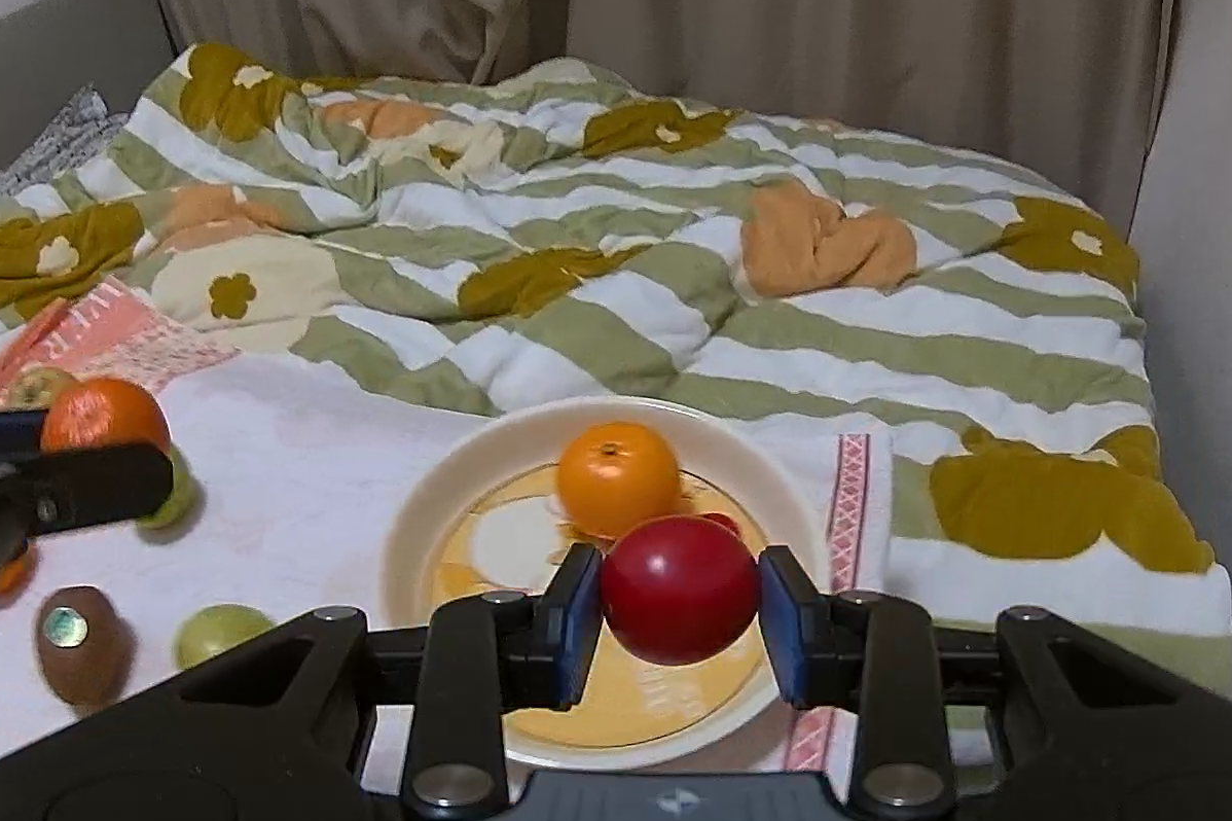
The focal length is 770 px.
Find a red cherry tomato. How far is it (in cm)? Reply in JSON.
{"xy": [678, 581], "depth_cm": 13.2}
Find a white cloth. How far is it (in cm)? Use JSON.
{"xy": [306, 465], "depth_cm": 40.7}
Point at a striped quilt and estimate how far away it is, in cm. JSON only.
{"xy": [547, 233], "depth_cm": 95.3}
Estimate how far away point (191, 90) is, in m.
1.066
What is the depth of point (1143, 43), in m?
0.991
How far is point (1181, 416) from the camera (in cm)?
90.7
